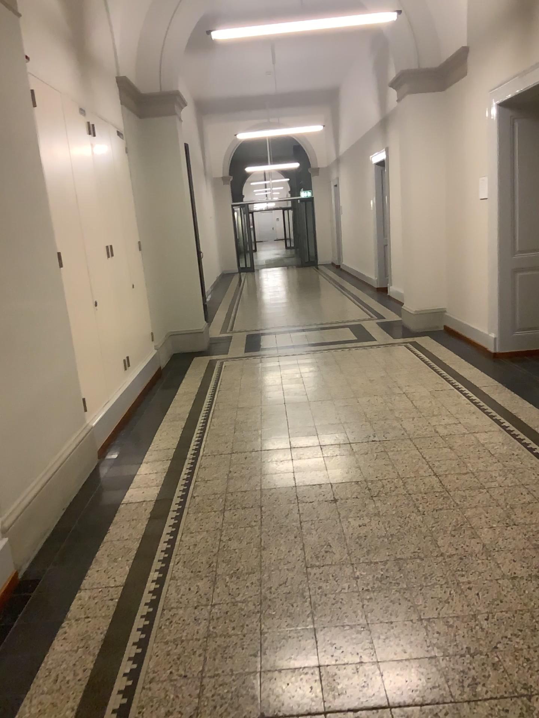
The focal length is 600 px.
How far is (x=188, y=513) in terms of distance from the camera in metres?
3.19

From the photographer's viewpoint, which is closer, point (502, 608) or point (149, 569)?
point (502, 608)

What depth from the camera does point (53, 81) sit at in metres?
4.07

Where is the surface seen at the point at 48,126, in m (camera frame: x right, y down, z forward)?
(-1.45, -1.48, 3.91)

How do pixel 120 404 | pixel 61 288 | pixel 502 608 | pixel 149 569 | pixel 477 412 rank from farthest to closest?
pixel 120 404, pixel 477 412, pixel 61 288, pixel 149 569, pixel 502 608

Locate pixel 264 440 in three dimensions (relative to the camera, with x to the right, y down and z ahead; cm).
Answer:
(-3, 62, 416)

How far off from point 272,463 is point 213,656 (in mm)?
1694

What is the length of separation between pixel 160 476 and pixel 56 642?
146 cm

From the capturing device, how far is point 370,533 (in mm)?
2836

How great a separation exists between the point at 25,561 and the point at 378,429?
242cm

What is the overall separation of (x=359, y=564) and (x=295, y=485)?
87cm

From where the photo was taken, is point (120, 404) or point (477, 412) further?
point (120, 404)

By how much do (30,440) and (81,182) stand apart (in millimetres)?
2310

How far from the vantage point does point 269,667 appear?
2.05 m

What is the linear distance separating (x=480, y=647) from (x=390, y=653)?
31 centimetres

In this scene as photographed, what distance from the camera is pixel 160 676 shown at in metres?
2.06

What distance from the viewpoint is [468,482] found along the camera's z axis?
10.6 feet

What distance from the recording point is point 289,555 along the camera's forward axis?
2.71 meters

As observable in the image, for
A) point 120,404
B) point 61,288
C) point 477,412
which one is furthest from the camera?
point 120,404

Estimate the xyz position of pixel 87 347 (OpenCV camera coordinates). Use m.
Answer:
(-1.29, -0.02, 4.23)

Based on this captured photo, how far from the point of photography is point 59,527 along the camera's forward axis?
3195mm

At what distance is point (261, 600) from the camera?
2404 mm

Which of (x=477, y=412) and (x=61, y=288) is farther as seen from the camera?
(x=477, y=412)
